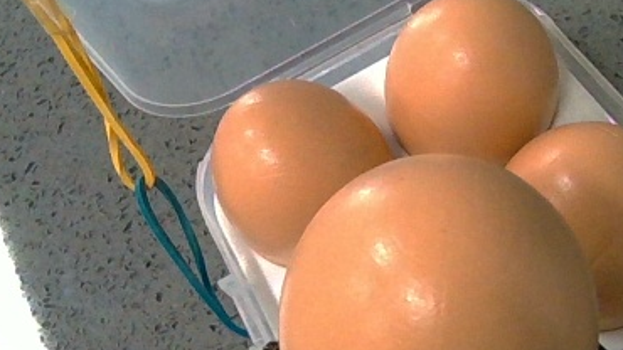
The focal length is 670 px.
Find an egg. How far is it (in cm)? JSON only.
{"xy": [438, 317], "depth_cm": 7.4}
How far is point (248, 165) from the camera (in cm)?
14.3
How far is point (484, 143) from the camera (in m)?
0.151
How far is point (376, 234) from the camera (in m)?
0.078
